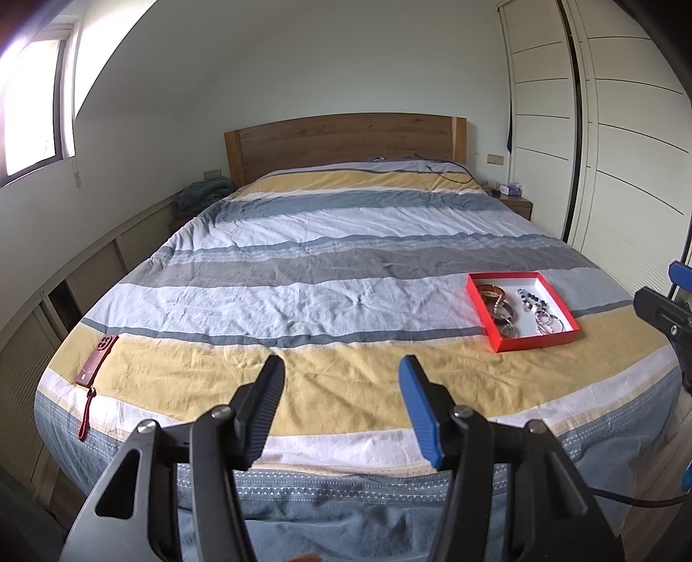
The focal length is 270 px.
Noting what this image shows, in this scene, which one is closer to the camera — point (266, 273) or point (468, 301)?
point (468, 301)

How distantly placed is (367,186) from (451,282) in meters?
1.06

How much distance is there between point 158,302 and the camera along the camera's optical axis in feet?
1.86

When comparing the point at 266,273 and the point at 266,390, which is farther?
the point at 266,273

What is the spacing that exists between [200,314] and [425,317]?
48.3cm

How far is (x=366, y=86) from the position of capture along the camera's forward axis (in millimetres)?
1531

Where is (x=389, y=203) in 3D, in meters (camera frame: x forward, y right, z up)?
(1.169, 0.219, 0.406)

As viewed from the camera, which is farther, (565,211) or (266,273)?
(565,211)

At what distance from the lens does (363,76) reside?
1489mm

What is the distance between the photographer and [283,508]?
0.701 feet

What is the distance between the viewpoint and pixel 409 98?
157.4 cm

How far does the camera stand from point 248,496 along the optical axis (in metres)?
0.22

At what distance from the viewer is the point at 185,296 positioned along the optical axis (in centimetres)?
59.4

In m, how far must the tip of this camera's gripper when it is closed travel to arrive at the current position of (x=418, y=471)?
0.23

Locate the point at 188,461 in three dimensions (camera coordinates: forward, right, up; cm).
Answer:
(6.2, -5.0, -5.5)

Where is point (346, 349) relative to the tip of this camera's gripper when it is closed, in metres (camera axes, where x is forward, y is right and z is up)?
(0.305, 0.007, -0.063)

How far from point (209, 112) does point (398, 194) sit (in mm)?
1658

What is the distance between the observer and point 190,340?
1.509ft

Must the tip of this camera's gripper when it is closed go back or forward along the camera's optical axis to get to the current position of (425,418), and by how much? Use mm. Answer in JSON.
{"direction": "back", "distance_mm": 52}

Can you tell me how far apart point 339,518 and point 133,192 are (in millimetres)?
1927

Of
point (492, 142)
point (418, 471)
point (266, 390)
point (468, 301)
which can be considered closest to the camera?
point (266, 390)

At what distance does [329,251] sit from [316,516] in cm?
65.3

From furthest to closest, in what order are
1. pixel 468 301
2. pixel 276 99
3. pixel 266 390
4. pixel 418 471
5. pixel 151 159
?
pixel 276 99 > pixel 151 159 > pixel 468 301 > pixel 418 471 > pixel 266 390

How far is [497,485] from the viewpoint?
0.22 metres

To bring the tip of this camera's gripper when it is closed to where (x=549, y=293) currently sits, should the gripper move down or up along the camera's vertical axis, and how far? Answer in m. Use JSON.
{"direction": "up", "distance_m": 0.029}

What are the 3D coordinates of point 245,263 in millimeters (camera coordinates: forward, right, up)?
(740, -283, 81)

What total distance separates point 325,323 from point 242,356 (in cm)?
16.6
